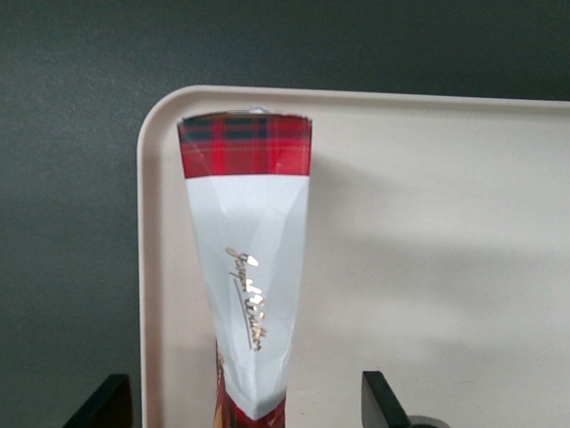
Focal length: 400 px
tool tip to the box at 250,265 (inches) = 3
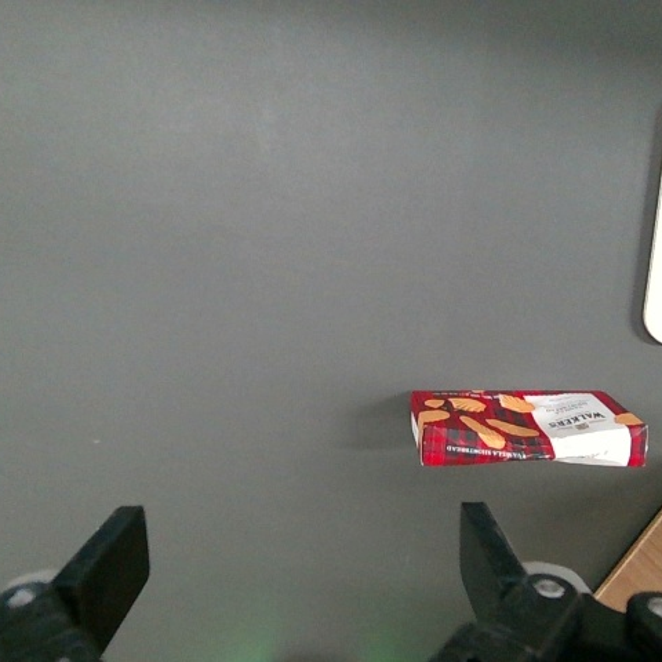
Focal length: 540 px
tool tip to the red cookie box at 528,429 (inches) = 16
